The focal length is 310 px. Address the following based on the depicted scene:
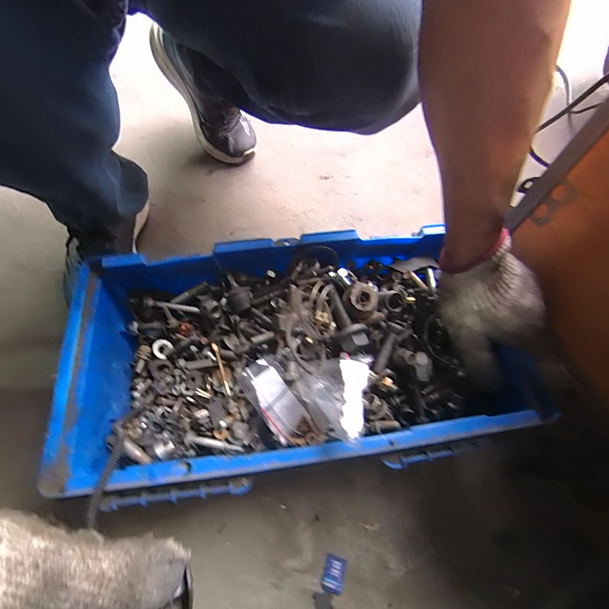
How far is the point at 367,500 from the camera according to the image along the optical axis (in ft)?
1.244

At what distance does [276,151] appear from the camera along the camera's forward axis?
62.9 centimetres

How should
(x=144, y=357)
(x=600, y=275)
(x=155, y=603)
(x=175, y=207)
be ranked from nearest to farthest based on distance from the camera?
1. (x=155, y=603)
2. (x=600, y=275)
3. (x=144, y=357)
4. (x=175, y=207)

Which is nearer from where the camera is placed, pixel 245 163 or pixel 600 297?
pixel 600 297

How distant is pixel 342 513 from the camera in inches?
14.67

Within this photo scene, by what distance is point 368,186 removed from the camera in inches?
23.68

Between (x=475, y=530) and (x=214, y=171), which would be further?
(x=214, y=171)

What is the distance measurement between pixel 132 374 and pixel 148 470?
156 millimetres

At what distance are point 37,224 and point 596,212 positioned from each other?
76.9 cm

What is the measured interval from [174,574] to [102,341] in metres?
0.251

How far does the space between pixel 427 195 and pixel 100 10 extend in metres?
0.561

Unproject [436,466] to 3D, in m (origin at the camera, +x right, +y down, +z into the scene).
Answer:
(0.170, 0.209, 0.396)

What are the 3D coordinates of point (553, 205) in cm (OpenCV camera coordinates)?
(24.1, -9.6, 29.8)

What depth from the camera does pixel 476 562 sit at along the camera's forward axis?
36.0cm

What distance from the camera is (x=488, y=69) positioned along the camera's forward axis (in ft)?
0.631

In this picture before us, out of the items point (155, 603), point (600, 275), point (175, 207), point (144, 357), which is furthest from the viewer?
point (175, 207)

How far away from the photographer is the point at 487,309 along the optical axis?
0.281 metres

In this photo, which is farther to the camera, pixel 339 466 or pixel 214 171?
pixel 214 171

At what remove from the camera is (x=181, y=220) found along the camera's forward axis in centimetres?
55.2

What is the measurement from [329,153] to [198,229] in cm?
31.4

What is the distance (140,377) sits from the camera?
373 mm

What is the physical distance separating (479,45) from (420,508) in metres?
0.456

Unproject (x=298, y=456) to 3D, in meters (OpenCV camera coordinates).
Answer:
(-0.005, 0.125, 0.253)
